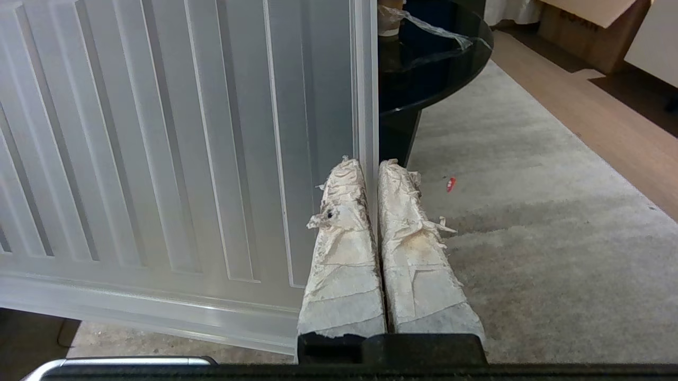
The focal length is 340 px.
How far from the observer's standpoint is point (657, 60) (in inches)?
48.84

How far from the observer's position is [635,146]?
1142 millimetres

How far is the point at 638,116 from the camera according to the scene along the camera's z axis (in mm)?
1264

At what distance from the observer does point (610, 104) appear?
1334mm

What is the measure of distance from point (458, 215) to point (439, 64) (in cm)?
43.9

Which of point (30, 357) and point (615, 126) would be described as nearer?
point (30, 357)

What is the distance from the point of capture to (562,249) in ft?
2.823

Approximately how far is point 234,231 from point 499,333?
2.314 feet

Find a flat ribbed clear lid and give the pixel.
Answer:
(159, 159)

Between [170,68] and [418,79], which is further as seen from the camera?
[418,79]

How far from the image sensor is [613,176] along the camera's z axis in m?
1.042

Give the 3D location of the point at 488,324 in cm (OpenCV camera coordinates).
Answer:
(31.9, 28.2, 73.6)

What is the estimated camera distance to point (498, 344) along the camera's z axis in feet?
2.310

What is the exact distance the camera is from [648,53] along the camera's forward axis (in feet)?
4.152

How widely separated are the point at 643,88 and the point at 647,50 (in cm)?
18.2

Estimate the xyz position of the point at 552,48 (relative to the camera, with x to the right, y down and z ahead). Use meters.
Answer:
(1.069, -0.737, 1.713)

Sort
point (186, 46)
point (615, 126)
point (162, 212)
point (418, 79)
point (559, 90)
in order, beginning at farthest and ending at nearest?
point (559, 90), point (615, 126), point (418, 79), point (162, 212), point (186, 46)

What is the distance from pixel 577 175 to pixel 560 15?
1.089 m
